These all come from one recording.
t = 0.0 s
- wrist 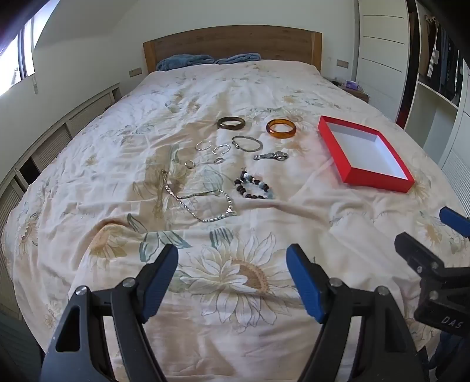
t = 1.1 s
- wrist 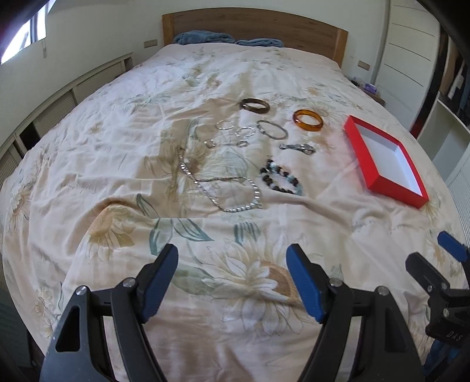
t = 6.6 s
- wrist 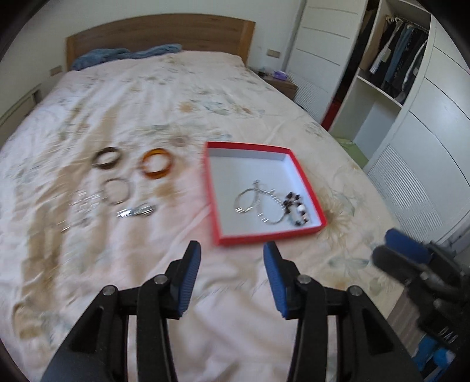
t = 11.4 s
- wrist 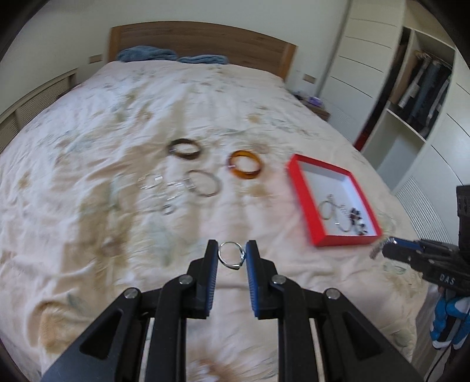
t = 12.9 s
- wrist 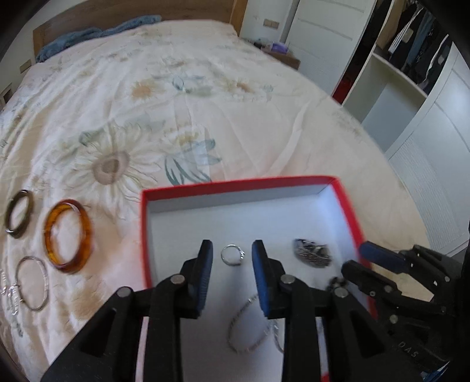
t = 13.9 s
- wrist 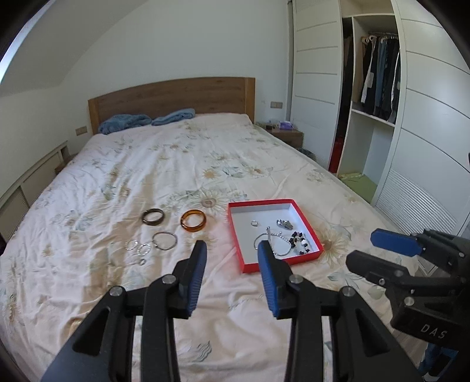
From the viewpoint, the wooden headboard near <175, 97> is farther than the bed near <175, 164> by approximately 75.9 cm.
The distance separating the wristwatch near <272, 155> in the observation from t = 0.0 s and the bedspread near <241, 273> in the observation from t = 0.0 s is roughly 24.8 cm.
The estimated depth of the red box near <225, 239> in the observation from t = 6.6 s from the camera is 24.8 cm.
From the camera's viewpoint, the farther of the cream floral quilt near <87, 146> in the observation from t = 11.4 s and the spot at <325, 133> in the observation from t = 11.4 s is the spot at <325, 133> in the observation from t = 11.4 s.
